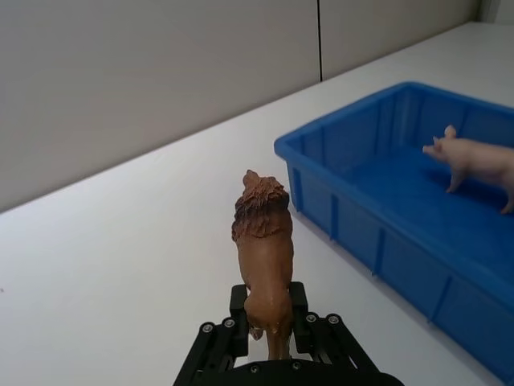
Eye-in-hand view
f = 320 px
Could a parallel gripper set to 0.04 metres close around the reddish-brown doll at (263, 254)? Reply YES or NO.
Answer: YES
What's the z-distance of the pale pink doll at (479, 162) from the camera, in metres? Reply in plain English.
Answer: It's about 0.25 metres away.
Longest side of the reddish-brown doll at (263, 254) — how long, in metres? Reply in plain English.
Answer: Best guess, 0.08 metres.
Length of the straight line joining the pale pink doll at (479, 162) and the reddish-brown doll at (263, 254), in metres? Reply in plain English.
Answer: Around 0.21 metres, point to point.
